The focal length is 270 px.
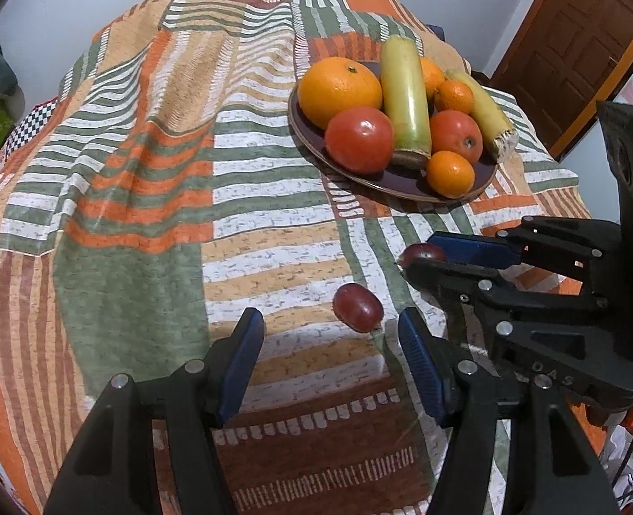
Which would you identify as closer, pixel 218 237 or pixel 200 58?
pixel 218 237

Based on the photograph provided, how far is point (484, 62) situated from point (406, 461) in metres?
2.40

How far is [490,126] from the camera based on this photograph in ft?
0.58

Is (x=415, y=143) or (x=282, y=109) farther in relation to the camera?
(x=282, y=109)

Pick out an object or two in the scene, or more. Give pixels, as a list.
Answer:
- brown door (572, 50)

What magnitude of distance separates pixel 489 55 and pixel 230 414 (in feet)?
7.91

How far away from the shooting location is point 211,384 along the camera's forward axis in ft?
0.24

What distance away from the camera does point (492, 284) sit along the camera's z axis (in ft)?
0.35

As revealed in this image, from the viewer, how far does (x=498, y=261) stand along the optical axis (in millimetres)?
132

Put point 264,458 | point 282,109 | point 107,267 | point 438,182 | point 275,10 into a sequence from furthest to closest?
point 275,10 > point 282,109 > point 438,182 > point 107,267 > point 264,458

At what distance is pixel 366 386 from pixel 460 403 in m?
0.07

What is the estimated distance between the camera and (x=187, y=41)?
0.23 metres

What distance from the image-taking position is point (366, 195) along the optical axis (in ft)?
0.60

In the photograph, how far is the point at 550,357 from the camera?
0.07m

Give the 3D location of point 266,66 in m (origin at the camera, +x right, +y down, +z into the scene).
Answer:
(-0.054, -0.192, 0.224)

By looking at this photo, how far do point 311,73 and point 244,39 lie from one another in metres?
0.21

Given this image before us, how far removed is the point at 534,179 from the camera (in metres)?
0.22

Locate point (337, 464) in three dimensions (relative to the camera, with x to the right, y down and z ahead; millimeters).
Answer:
(8, 101, 105)
